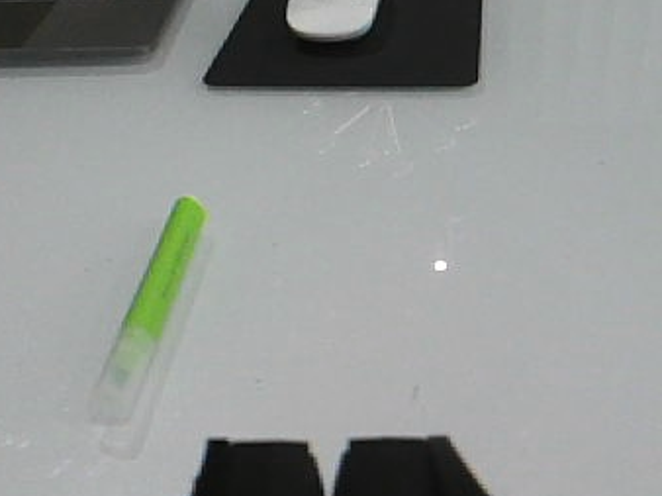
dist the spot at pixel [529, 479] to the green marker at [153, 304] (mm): 159
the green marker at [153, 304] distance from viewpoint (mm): 379
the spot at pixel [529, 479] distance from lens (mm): 312
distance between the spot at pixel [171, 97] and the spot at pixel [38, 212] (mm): 134
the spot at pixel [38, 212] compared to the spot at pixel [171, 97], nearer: spot at pixel [38, 212]
